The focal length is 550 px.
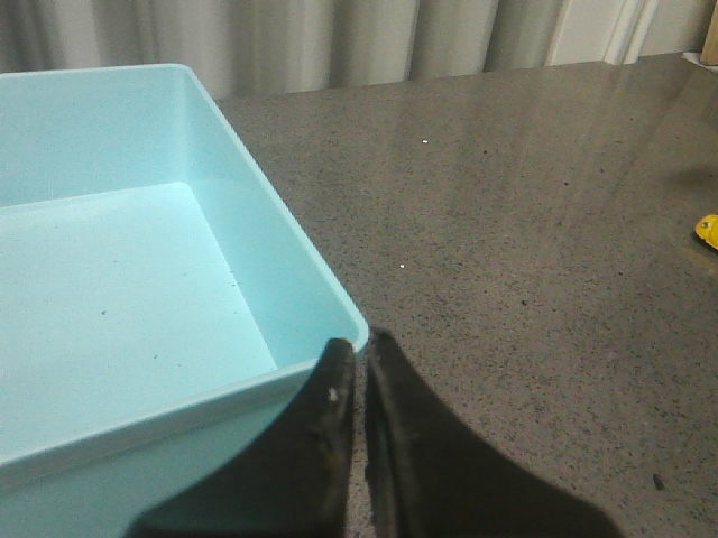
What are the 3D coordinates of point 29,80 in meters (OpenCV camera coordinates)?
(-0.222, -0.112, 0.376)

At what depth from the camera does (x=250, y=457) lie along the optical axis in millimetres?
68

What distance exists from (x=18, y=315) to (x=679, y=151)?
0.69 m

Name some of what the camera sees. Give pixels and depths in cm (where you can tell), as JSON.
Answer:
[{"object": "beetle", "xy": [708, 231]}, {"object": "blue box", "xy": [281, 224], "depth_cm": 27.4}]

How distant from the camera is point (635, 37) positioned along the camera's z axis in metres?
0.88

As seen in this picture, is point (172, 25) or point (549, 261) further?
point (172, 25)

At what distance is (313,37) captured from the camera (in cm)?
65.5

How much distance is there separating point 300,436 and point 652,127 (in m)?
0.78

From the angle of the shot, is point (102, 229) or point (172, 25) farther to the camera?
point (172, 25)

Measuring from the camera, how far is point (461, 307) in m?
0.39

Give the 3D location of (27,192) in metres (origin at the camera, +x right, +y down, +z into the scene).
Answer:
(-0.248, -0.041, 0.418)

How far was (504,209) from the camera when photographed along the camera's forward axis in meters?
0.51

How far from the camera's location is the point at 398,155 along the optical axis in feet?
1.89

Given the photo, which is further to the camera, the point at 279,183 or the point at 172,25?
the point at 172,25

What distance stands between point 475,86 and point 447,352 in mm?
516

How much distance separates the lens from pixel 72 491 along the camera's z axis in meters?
0.18

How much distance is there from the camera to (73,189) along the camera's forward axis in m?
0.43
